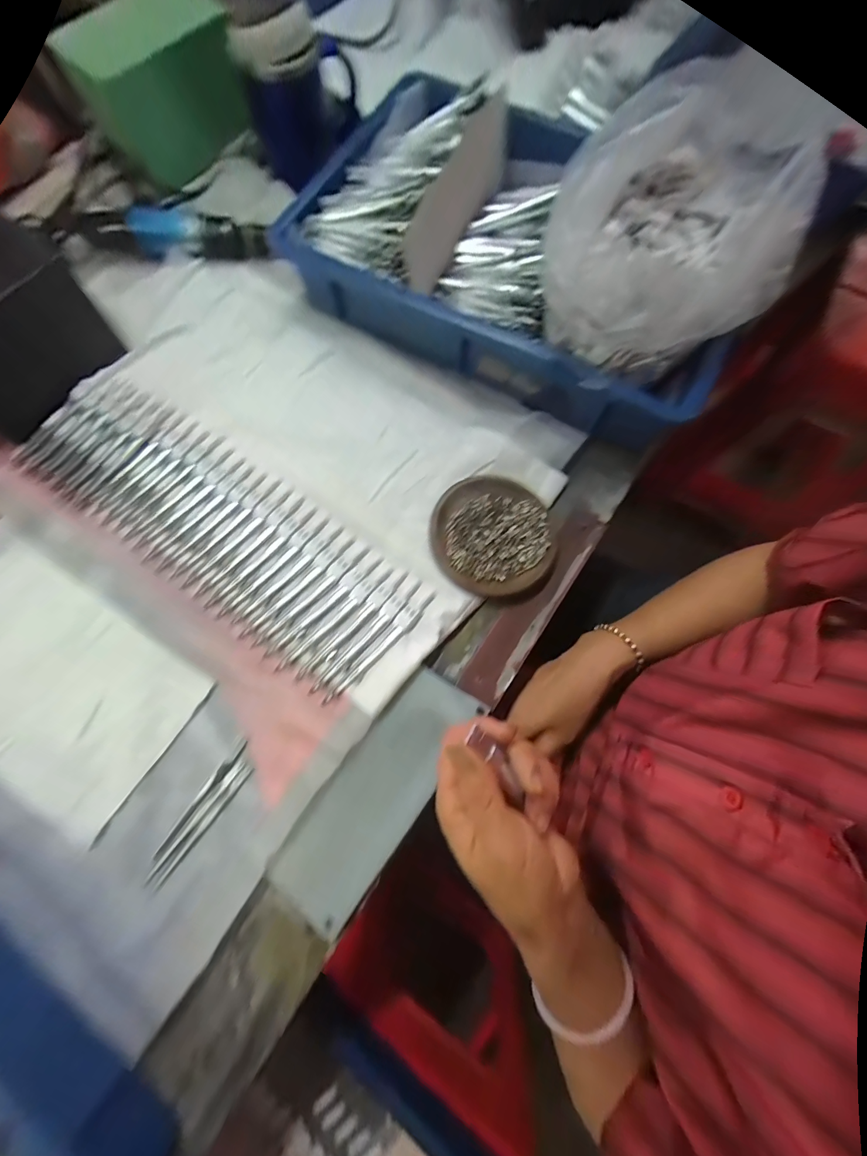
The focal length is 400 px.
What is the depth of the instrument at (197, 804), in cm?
31.9
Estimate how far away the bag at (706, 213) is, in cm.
32.4
